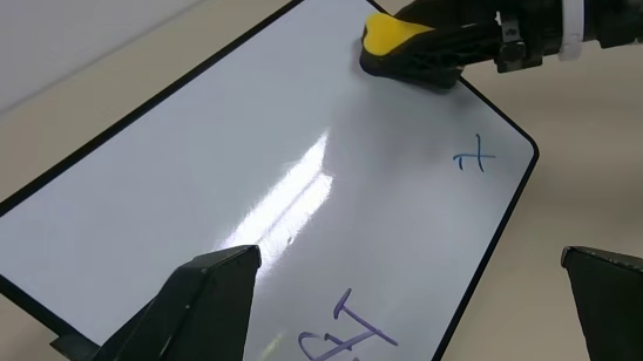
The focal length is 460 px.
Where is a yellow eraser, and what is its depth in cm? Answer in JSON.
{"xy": [387, 32], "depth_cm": 31.0}
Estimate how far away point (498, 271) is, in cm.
29.8
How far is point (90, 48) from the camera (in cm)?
64.3
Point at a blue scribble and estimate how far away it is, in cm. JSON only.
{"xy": [460, 156], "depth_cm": 32.5}
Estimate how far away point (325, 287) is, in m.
0.239
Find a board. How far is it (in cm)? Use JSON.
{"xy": [373, 188], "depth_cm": 28.0}
